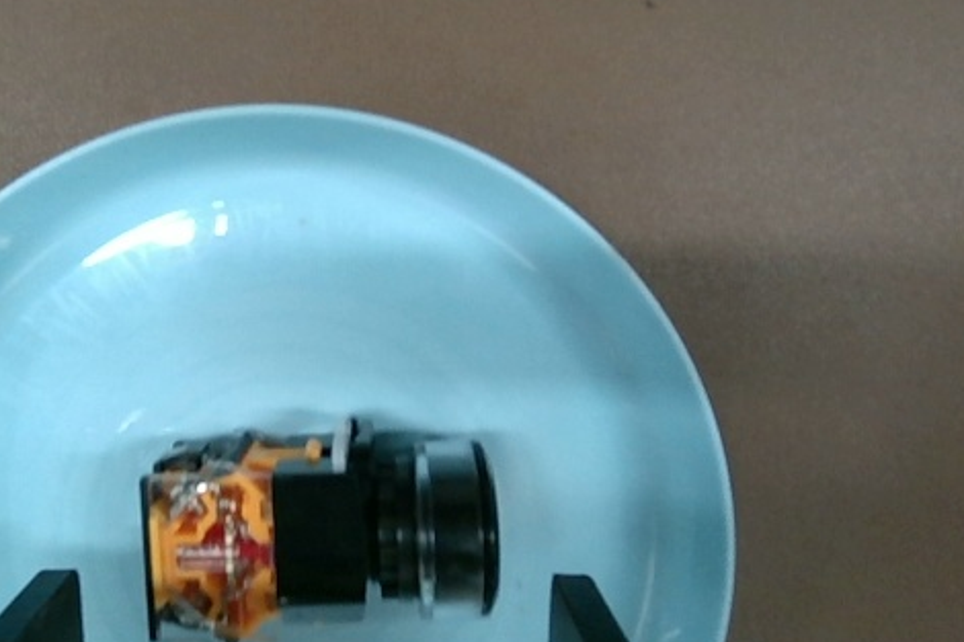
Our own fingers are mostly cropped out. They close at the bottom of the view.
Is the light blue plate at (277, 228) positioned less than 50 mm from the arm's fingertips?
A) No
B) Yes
A
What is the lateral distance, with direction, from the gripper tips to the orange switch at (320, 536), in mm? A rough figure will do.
2 mm right
